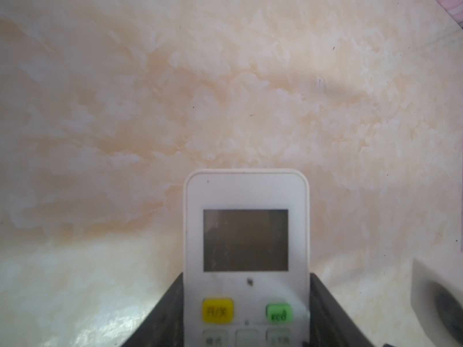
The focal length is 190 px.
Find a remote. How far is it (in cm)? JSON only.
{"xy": [246, 192], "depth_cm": 8.2}
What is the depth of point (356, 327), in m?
0.062
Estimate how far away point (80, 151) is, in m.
0.120
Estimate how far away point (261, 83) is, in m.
0.182
